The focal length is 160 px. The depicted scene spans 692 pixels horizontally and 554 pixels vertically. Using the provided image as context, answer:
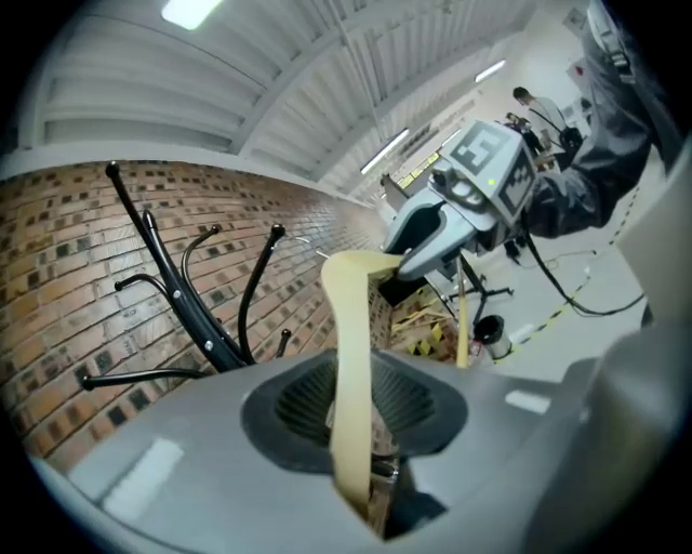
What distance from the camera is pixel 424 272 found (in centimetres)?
17.0

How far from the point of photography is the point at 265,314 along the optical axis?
55.0cm

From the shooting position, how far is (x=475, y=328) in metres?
1.141

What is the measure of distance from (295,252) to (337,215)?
126.7cm

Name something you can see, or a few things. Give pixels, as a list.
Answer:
- hanger [351,358]

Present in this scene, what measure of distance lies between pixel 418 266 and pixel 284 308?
1.950 feet

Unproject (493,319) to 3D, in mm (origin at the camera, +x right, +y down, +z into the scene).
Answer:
(1176, 381, 1050)

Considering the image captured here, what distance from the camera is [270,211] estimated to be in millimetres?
957

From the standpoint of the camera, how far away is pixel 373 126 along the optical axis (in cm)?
191.9

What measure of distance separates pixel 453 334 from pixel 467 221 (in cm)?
85.4

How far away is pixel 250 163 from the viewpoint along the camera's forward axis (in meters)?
1.118

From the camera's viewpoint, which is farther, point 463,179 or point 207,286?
point 207,286

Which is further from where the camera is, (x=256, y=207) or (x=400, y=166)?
(x=400, y=166)

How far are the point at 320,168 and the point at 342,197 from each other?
80.4 centimetres

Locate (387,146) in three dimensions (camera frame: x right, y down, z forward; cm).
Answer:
(70.2, -233.5, 252.3)

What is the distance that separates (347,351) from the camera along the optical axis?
0.353 feet

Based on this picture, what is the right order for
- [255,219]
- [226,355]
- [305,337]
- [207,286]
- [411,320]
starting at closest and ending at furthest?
1. [226,355]
2. [207,286]
3. [305,337]
4. [255,219]
5. [411,320]

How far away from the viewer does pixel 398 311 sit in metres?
1.321
